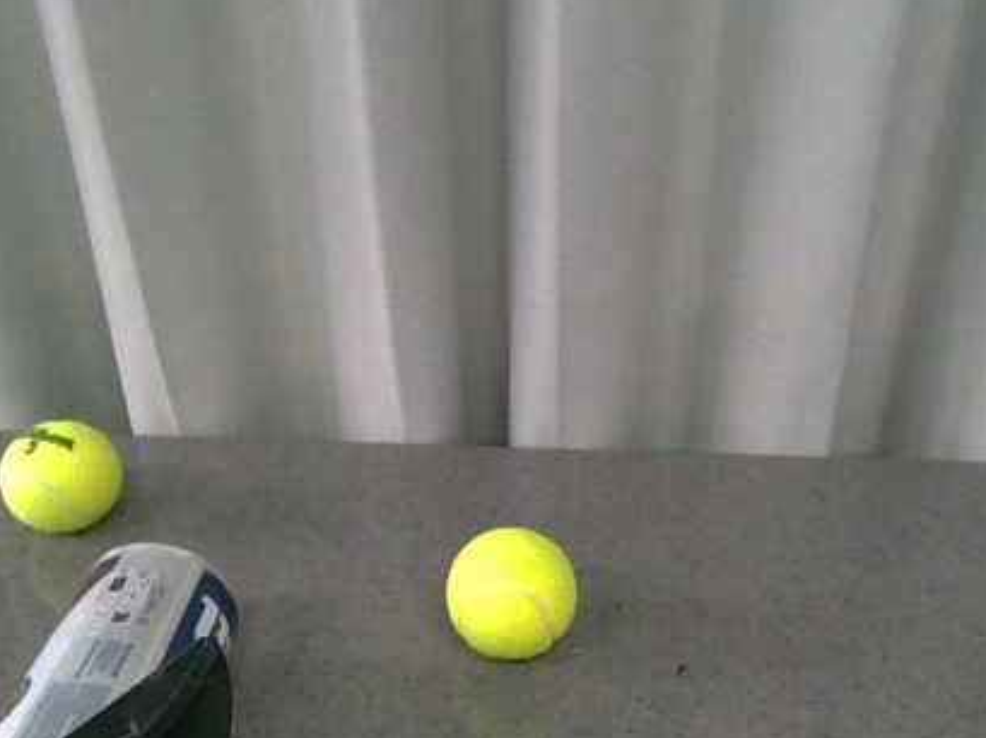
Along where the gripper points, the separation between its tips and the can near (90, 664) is 8.9 inches.
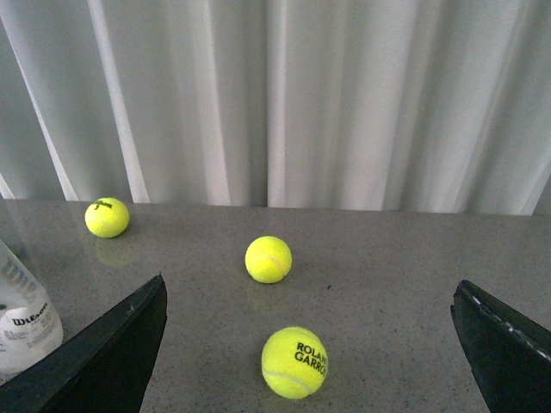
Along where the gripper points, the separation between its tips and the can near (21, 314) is 6.6 inches.
